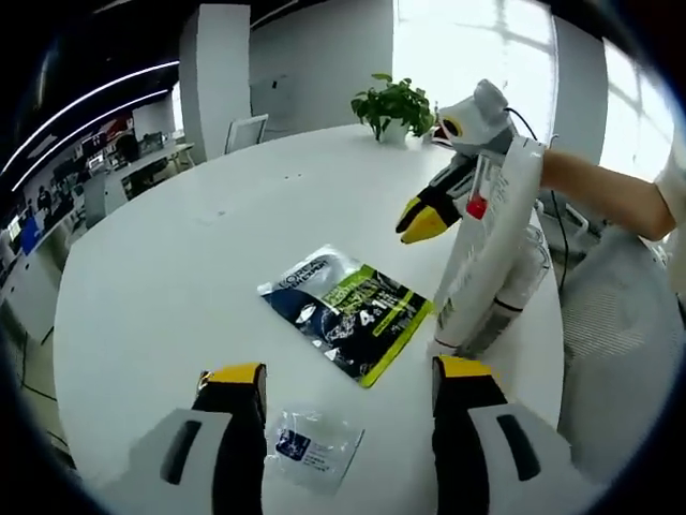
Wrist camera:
[request] Which one is deeper in the image, pixel (x=349, y=136) or pixel (x=224, y=282)?
[reply] Pixel (x=349, y=136).
[request] Which one is deeper in the image, pixel (x=495, y=122) or pixel (x=252, y=109)?
[reply] Pixel (x=252, y=109).
[request] Which one is deeper in the image, pixel (x=317, y=329) or pixel (x=343, y=414)?
[reply] Pixel (x=317, y=329).
[request] Say how far pixel (x=343, y=414) is from pixel (x=224, y=282).
[reply] 20.4 centimeters.
[request] I need the actual distance from pixel (x=495, y=122) to pixel (x=301, y=411), not the on-screen one.
[reply] 30.9 centimeters.
[request] Has pixel (x=301, y=411) got more than 10 centimeters of space between it and the camera?
[reply] Yes.
